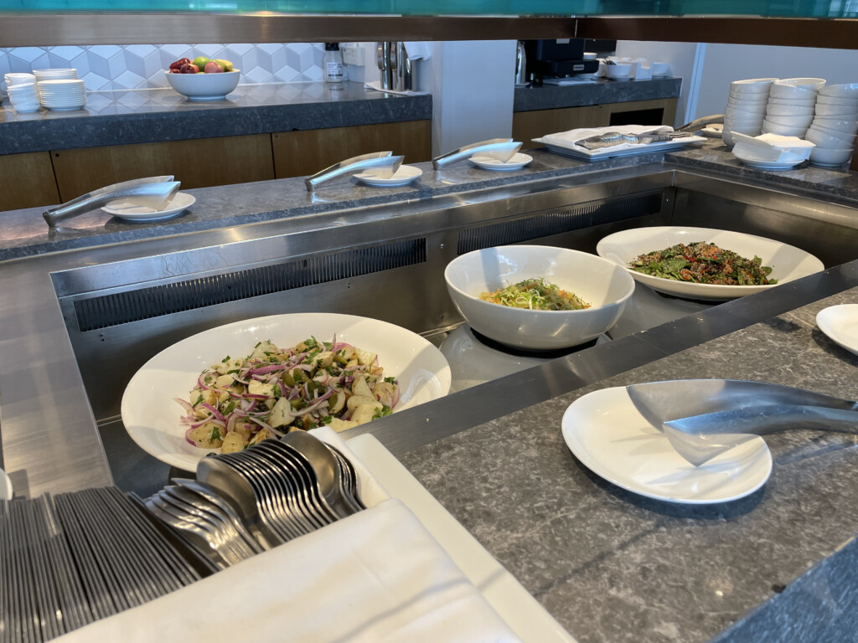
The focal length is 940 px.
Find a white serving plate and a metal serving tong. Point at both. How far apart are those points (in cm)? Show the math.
White serving plate: at (240, 342), depth ≈ 135.9 cm
Metal serving tong: at (109, 192), depth ≈ 146.2 cm
Gap across the image ≈ 31.9 cm
Depth gap = 146.2 - 135.9 = 10.3 cm
Distance = √(gap across the image² + depth gap²) = √(31.9² + 10.3²) = 33.5 cm
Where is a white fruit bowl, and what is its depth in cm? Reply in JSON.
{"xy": [204, 84], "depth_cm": 322.4}
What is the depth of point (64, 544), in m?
0.858
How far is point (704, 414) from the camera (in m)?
0.994
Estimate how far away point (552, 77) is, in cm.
394.4
